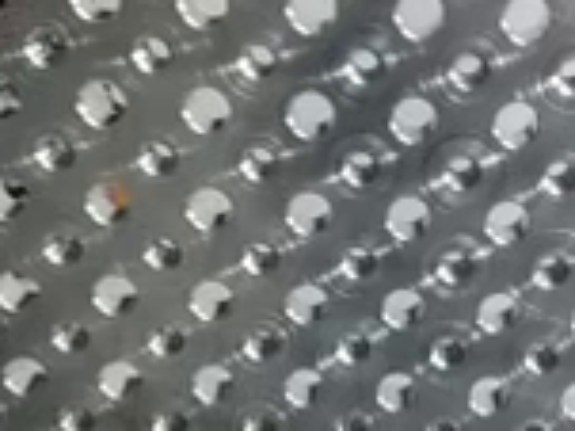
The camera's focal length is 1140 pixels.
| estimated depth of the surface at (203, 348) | 24.2 centimetres |
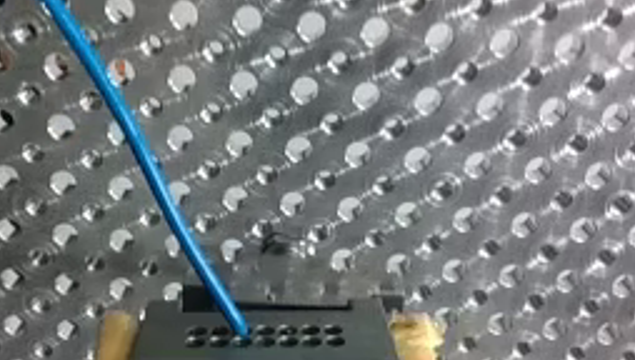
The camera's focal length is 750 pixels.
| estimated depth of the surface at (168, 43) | 23.8 centimetres |
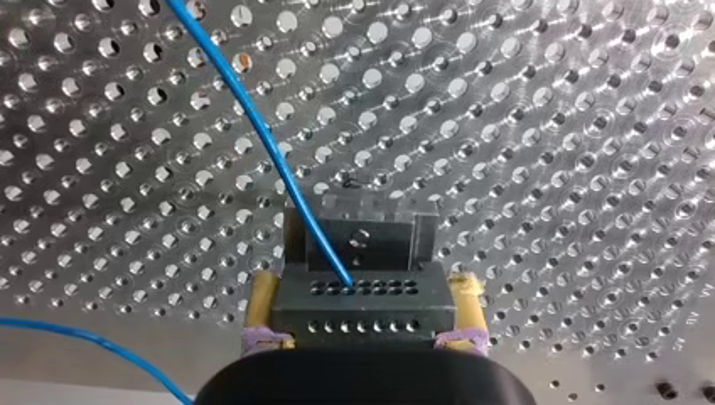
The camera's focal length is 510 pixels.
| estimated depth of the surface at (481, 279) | 28.6 centimetres |
